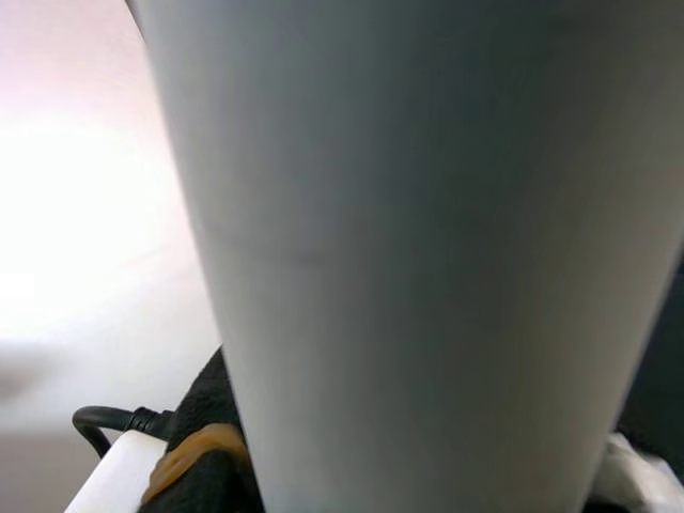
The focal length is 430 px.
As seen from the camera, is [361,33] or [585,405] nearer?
[361,33]

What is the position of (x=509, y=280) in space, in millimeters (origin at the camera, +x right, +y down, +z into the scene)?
(20, 4, 53)

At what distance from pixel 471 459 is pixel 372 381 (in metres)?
0.021

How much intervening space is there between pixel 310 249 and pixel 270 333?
16 millimetres

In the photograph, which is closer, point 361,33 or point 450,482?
point 361,33

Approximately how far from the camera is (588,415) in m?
0.064

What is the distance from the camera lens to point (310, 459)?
0.213 ft

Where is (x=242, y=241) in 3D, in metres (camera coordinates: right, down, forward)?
(-0.015, -0.001, 0.063)

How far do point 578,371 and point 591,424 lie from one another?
0.012 meters

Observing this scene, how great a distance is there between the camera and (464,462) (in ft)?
0.204

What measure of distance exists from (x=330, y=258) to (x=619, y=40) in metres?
0.038

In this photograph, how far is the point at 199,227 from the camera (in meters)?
0.069

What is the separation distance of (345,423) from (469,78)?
4.7 centimetres

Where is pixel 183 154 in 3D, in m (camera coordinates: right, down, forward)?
(-0.026, -0.015, 0.070)

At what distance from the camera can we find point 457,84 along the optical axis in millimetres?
43

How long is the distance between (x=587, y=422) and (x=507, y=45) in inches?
2.18

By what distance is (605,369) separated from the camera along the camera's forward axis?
6.2 centimetres

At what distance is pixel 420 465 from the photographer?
0.204ft

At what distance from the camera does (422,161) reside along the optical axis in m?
0.047

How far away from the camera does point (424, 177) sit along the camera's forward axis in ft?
0.156

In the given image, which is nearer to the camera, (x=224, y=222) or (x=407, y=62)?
(x=407, y=62)
